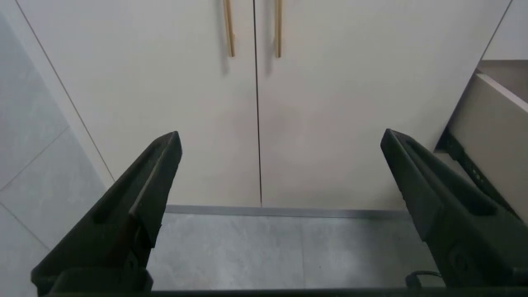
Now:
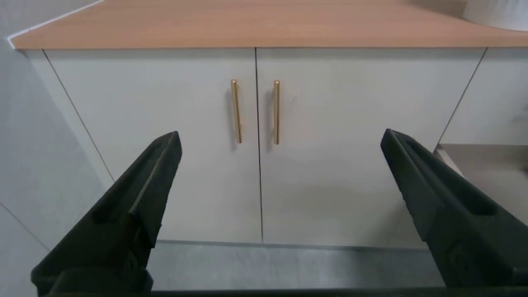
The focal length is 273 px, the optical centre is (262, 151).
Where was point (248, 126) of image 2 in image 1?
[242, 35]
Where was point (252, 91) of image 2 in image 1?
out of view
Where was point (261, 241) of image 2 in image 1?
[260, 205]
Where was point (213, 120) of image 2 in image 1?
[198, 25]
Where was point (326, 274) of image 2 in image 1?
[334, 244]
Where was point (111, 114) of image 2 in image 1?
[71, 18]
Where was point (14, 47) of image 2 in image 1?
out of view
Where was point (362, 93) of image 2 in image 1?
out of view
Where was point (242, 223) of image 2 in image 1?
[238, 179]
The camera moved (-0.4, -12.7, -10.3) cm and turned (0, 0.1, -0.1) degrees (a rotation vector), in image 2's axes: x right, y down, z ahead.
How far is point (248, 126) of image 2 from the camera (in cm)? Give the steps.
Match in image 1: (242, 35)
Lens distortion: small
Corrected for the turn = (242, 35) rotated by (0, -0.1, 0.1) degrees = (242, 35)
Parallax in y = 35 - 126 = -91 px
Pixels from centre = 35 - 151 = -116 px
Depth = (focal length * move down - pixels from centre * move ahead) / parallax = (273 * (-12.7) - (-116) * (-10.3)) / (-91) = (-3467.1 - 1194.8) / (-91) = -4661.9 / (-91) = 51.2 cm
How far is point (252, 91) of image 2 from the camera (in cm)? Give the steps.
Match in image 1: out of view, so can't triangulate
Depth: about 45.8 cm
